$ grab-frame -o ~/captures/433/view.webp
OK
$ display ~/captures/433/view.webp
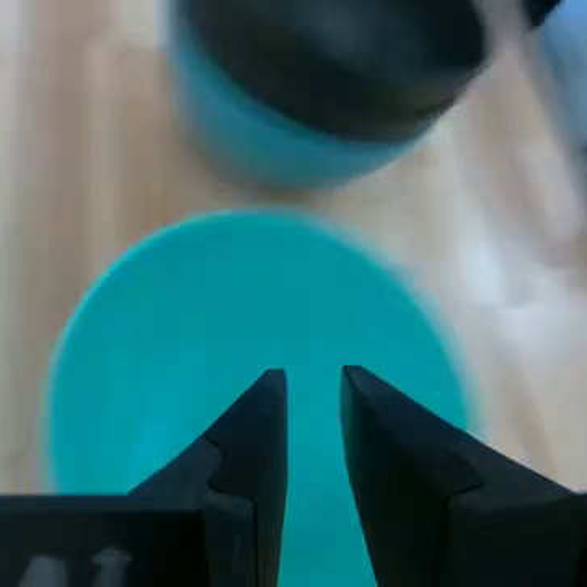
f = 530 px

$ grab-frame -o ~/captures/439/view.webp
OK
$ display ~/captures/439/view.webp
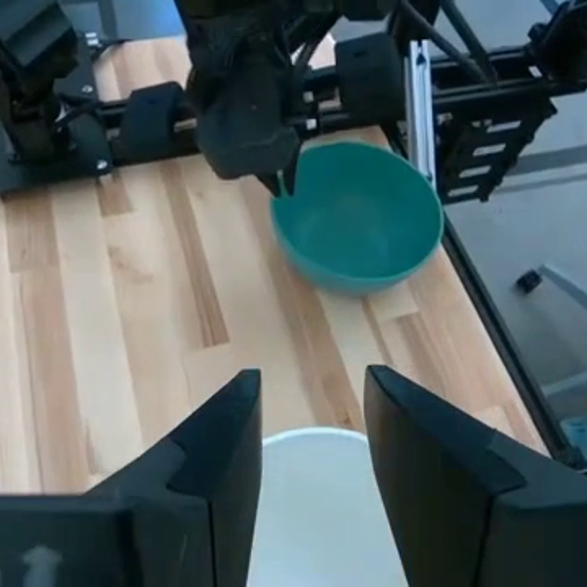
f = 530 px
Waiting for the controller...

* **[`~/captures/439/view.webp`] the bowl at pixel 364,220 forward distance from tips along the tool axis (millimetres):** 413
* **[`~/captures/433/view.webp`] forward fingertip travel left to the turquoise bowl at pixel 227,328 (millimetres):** 117
